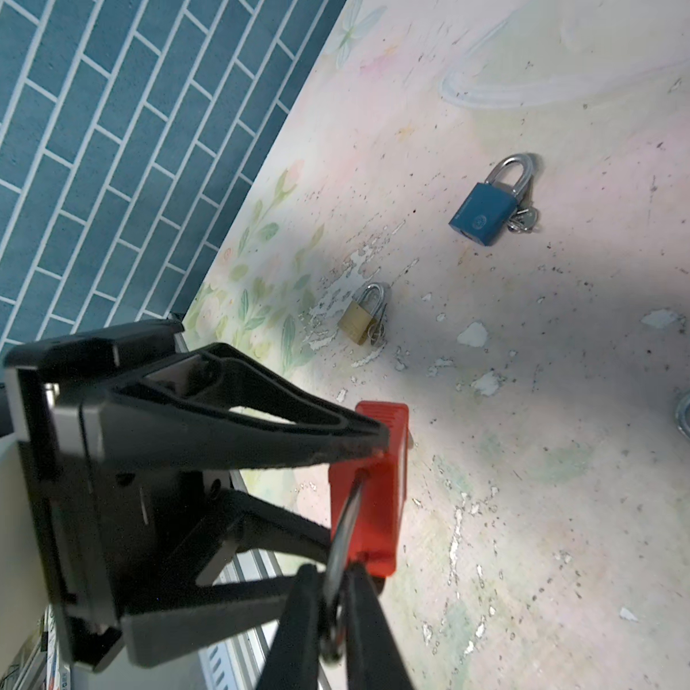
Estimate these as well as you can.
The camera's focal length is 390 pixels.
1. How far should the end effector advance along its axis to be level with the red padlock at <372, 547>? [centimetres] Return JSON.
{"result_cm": 2.0}
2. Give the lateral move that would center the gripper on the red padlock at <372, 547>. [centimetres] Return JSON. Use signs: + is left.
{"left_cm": -1.5}
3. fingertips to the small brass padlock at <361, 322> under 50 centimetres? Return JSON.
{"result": true}
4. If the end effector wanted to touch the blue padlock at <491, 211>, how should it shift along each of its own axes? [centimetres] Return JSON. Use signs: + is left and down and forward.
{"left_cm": -12.1, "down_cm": -5.2, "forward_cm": 23.0}
